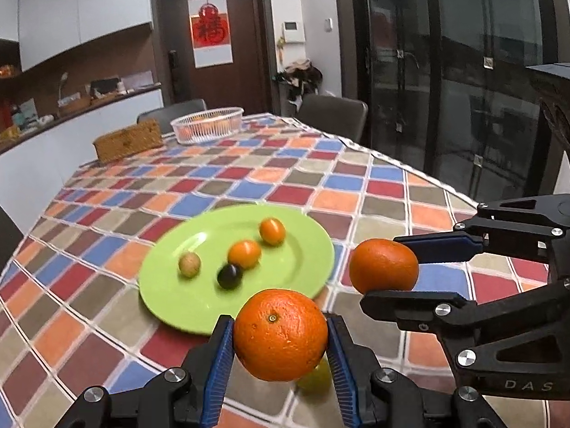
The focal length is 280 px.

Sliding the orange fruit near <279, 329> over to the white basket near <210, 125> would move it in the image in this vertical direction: up.
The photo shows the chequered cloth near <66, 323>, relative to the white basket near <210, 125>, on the left.
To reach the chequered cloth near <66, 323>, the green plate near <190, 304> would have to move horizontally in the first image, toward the left.
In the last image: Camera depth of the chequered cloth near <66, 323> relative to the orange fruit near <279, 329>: farther.
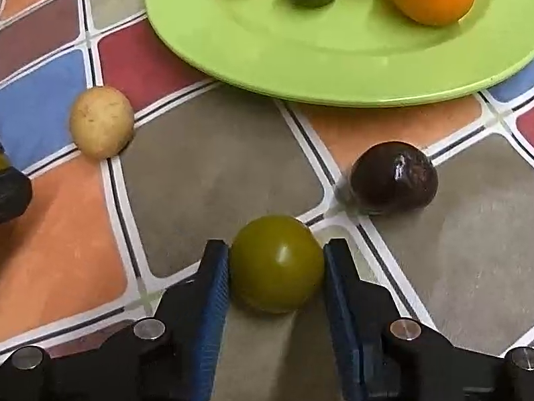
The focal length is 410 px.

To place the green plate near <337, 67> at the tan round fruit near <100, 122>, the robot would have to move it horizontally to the left in the image.
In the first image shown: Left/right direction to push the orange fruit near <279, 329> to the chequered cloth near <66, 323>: left.
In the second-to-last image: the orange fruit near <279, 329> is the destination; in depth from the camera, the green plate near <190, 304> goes closer
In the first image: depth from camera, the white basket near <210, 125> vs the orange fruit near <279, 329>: farther
